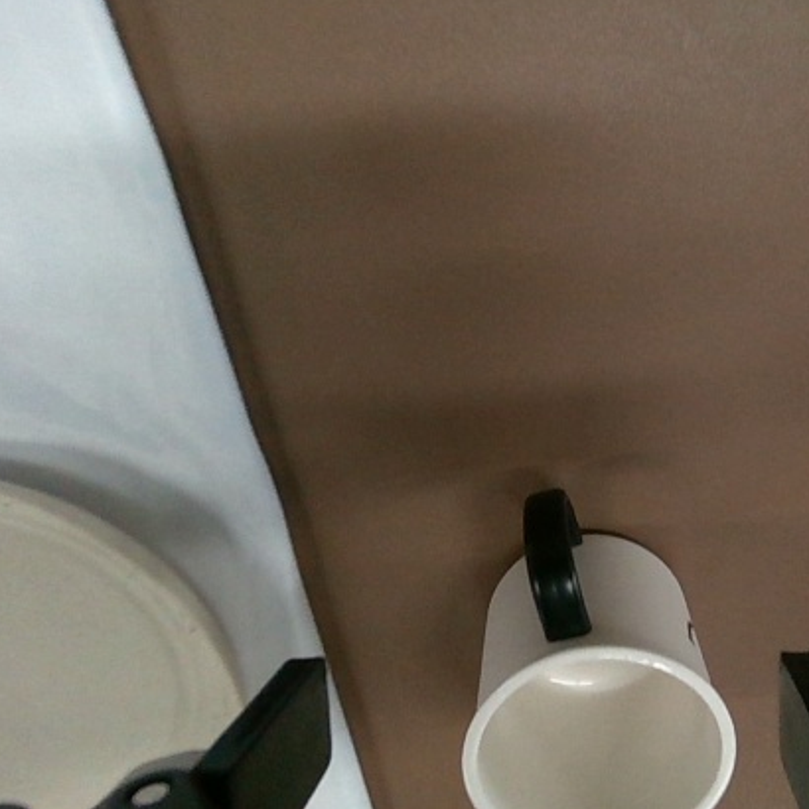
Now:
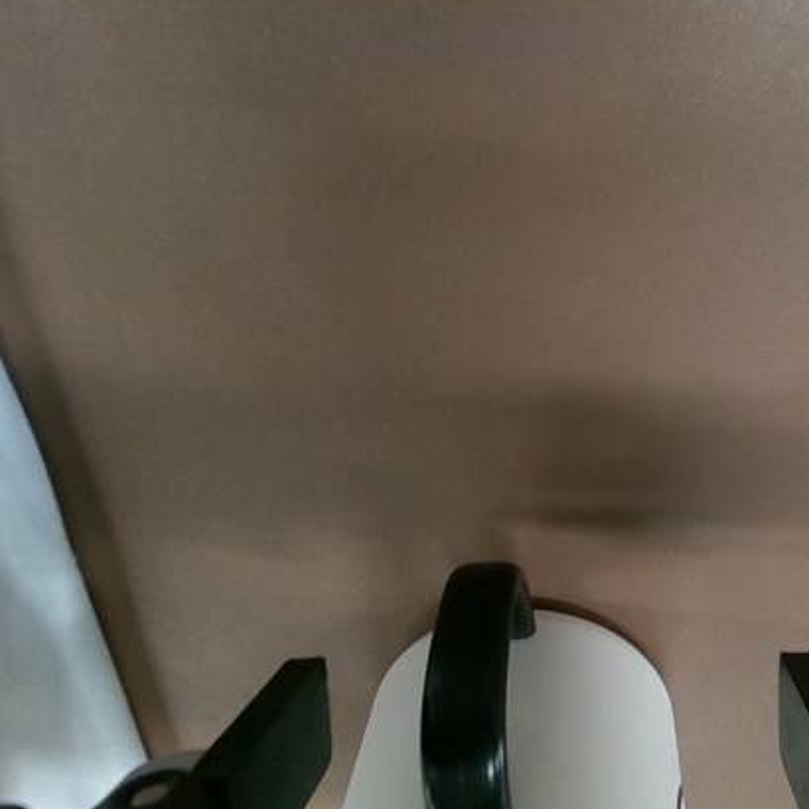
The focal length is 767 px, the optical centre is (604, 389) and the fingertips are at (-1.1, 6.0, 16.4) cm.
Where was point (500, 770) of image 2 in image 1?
[575, 587]
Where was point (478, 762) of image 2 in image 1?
[562, 582]
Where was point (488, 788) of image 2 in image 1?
[571, 596]
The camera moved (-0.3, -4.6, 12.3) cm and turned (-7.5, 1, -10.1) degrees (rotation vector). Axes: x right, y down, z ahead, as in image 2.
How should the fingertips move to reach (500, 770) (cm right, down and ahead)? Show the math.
In image 1: (575, 587)
Lens distortion: small
Corrected for the turn = (575, 587) rotated by (7.5, -1, 10.1) degrees = (538, 474)
Disparity in y = 474 - 770 = -296 px
Pixels from centre = 474 - 389 = 85 px
Depth = (focal length * move down - pixels from centre * move ahead) / disparity = (767 * (-4.6) - 85 * 12.3) / (-296) = (-3528.2 - 1045.5) / (-296) = -4573.7 / (-296) = 15.5 cm
Right of the camera = (x - centre x) * depth / focal length = (500 - 604) * 15.5 / 767 = -2.1 cm
Down from the camera = (y - centre y) * depth / focal length = (770 - 389) * 15.5 / 767 = 7.7 cm
Offset = (right, down, depth) - fingertips = (-2.1, 7.7, 15.5) - (-1.1, 6.0, 16.4) = (-1.0, 1.7, -0.9) cm
Between the fingers? maybe
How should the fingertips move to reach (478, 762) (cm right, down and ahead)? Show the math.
In image 1: (562, 582)
Lens distortion: small
Corrected for the turn = (562, 582) rotated by (7.5, -1, 10.1) degrees = (526, 468)
Disparity in y = 468 - 762 = -294 px
Pixels from centre = 468 - 389 = 79 px
Depth = (focal length * move down - pixels from centre * move ahead) / disparity = (767 * (-4.6) - 79 * 12.3) / (-294) = (-3528.2 - 971.7) / (-294) = -4499.9 / (-294) = 15.3 cm
Right of the camera = (x - centre x) * depth / focal length = (478 - 604) * 15.3 / 767 = -2.5 cm
Down from the camera = (y - centre y) * depth / focal length = (762 - 389) * 15.3 / 767 = 7.4 cm
Offset = (right, down, depth) - fingertips = (-2.5, 7.4, 15.3) - (-1.1, 6.0, 16.4) = (-1.4, 1.4, -1.1) cm
Between the fingers? maybe
